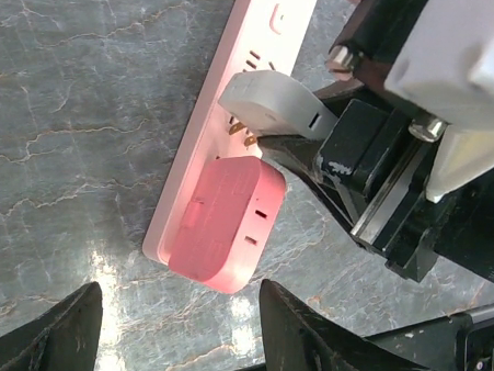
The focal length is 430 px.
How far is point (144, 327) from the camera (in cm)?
26.2
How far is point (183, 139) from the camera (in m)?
0.259
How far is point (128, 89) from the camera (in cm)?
24.7
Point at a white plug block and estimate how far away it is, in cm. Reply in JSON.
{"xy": [266, 100], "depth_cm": 18.0}
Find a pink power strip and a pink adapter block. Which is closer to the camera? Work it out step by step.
Pink power strip: pixel (273, 7), depth ≈ 25.7 cm
Pink adapter block: pixel (227, 223), depth ≈ 20.0 cm
Comparison: 20.0 < 25.7
Closer: pink adapter block
